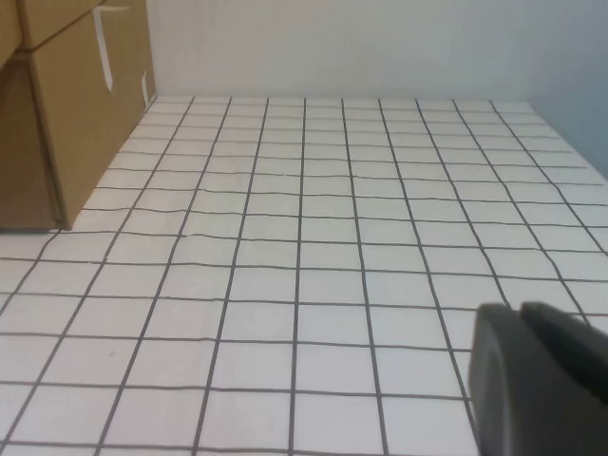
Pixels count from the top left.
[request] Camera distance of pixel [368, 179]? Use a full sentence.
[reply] By my estimate, pixel [368, 179] is 541 mm from the camera.
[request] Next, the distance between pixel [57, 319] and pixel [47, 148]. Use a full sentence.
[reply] In the real scene, pixel [57, 319] and pixel [47, 148] are separated by 130 mm, point to point.
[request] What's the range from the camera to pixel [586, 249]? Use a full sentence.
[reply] The distance between the camera and pixel [586, 249] comes out to 445 mm.
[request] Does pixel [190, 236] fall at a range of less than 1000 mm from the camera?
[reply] yes
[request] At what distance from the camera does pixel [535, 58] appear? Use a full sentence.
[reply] The estimated depth of pixel [535, 58] from the camera is 719 mm.
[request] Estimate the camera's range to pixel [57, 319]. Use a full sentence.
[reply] The depth of pixel [57, 319] is 366 mm.
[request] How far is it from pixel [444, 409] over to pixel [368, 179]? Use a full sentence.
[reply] As the crow flies, pixel [444, 409] to pixel [368, 179] is 275 mm.
